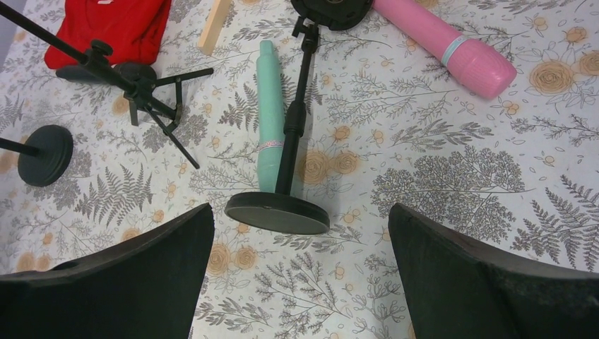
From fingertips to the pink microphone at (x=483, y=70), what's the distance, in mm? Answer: Roughly 278 mm
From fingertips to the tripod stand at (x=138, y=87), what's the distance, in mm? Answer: Roughly 334 mm
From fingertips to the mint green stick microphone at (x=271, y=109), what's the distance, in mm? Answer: Roughly 262 mm
